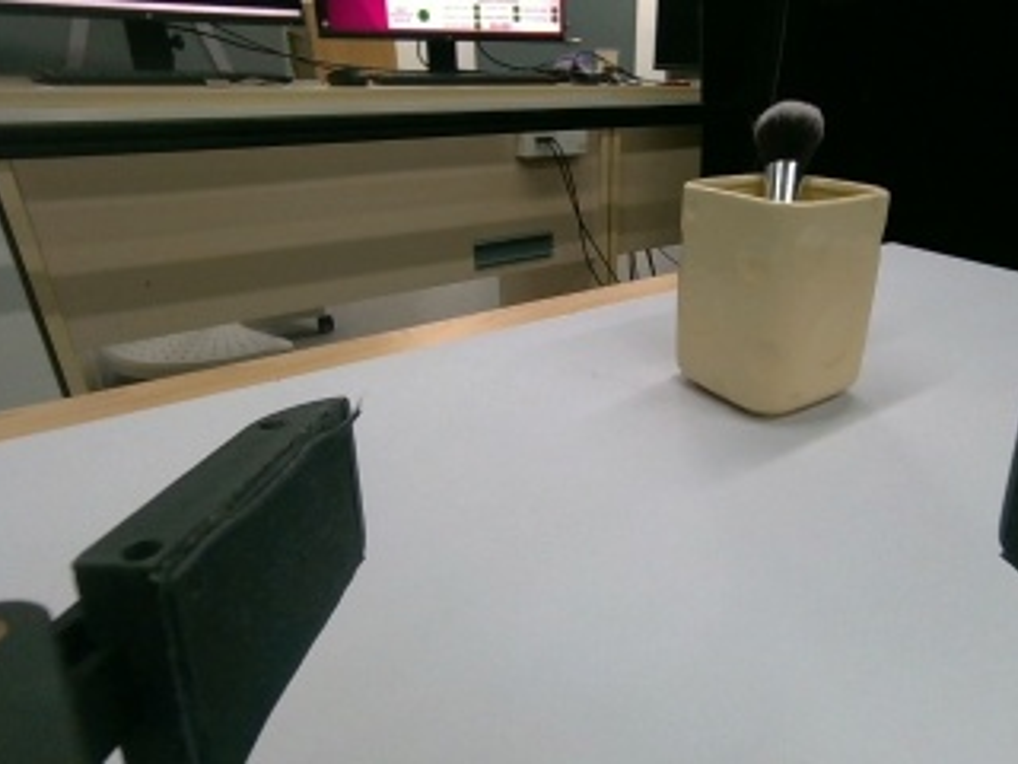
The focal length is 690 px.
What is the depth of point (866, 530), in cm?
26.8
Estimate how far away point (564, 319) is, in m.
0.49
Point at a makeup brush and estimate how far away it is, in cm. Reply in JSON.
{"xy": [790, 125], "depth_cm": 36.4}
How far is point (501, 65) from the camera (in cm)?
190.7
